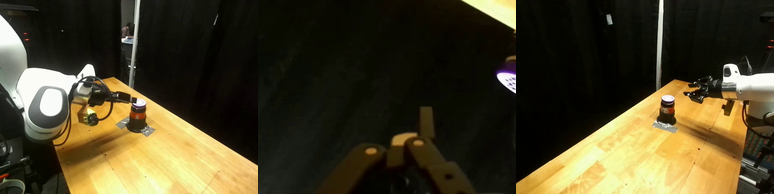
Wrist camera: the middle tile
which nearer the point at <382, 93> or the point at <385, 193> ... The point at <385, 193>.
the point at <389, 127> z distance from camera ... 71.9 centimetres.
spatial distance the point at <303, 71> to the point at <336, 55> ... 8.5 centimetres.
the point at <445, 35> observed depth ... 71.1 centimetres.
